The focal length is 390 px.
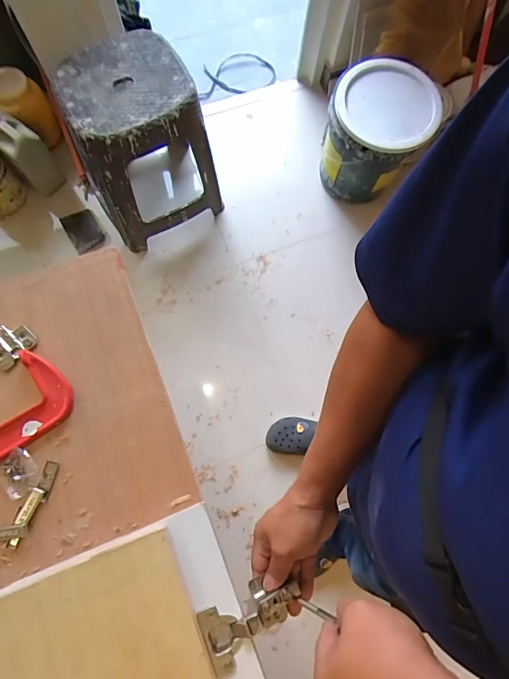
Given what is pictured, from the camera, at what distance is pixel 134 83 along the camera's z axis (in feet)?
3.292

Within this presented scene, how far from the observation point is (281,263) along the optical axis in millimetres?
1360

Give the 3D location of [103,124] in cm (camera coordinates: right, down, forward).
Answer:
(-37.1, -52.8, 95.0)

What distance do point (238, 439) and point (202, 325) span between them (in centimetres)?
38.1

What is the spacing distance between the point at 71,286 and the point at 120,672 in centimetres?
41.7

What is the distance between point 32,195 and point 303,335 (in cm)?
108.6

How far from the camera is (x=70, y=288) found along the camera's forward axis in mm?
498

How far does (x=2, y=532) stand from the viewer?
1.351ft

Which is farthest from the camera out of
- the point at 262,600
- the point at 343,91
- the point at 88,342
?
the point at 343,91

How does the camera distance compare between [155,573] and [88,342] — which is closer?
[155,573]

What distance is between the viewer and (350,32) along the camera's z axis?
4.371ft

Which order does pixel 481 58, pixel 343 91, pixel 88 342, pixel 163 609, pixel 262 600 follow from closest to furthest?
pixel 163 609, pixel 262 600, pixel 88 342, pixel 343 91, pixel 481 58

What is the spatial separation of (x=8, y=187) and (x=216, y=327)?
849mm

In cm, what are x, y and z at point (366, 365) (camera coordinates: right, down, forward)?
(10.3, 2.4, 35.8)

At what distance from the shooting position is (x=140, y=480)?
1.440 feet

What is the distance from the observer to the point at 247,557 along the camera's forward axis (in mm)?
1119

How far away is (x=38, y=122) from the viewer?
4.702ft

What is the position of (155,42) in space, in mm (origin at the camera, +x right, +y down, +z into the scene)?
(-262, -789, 1029)

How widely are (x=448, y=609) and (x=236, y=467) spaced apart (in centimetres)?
96.6

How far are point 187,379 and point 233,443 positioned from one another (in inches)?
9.62

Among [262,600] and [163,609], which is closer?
[163,609]

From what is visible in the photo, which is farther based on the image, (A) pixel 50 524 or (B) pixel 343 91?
(B) pixel 343 91

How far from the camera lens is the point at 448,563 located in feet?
0.842
